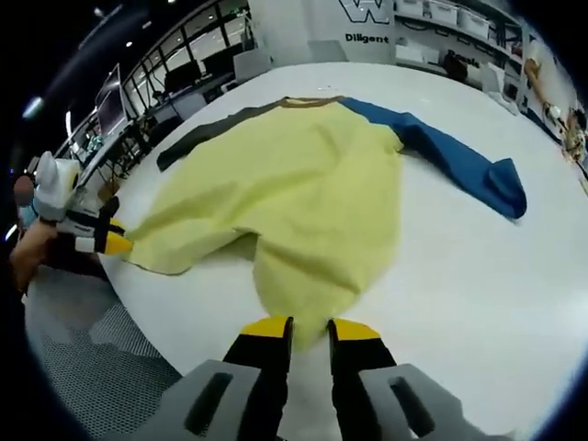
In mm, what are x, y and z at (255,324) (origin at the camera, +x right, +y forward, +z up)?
(-27, 95, -52)

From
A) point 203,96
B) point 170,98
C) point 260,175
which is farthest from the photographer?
point 170,98

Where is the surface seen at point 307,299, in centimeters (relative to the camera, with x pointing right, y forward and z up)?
(0.2, 12.6, -4.7)

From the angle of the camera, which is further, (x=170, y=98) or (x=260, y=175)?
(x=170, y=98)

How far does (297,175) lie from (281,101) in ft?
0.870

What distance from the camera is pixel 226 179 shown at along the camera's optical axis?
0.217 m

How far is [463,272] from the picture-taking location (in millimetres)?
114

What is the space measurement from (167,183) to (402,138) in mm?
354

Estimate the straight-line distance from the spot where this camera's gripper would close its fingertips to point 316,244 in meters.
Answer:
0.049

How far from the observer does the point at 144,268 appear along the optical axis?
0.568ft

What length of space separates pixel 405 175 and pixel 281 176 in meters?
0.134

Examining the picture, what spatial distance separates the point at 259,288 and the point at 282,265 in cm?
2.5

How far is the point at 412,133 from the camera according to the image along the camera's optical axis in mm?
181

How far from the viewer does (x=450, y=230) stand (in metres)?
0.137

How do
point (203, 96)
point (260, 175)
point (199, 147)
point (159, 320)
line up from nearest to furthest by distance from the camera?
point (159, 320) < point (260, 175) < point (199, 147) < point (203, 96)

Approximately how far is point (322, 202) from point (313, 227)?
0.092 ft

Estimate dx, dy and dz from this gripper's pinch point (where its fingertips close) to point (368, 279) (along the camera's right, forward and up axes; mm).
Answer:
(34, 1, 20)

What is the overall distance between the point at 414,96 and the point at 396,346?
0.495 metres

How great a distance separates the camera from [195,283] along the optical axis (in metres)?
0.152

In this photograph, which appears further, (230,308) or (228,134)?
(228,134)

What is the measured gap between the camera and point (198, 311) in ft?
0.445

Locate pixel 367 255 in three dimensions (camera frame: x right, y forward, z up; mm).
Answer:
(46, 138, -19)

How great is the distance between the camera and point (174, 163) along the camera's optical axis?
0.308 meters

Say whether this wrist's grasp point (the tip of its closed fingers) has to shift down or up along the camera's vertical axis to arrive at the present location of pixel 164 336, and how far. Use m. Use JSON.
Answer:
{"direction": "down", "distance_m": 0.043}

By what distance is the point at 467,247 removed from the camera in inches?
4.90

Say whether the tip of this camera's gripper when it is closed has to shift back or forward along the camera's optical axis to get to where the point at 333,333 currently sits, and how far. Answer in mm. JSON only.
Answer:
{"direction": "back", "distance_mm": 38}
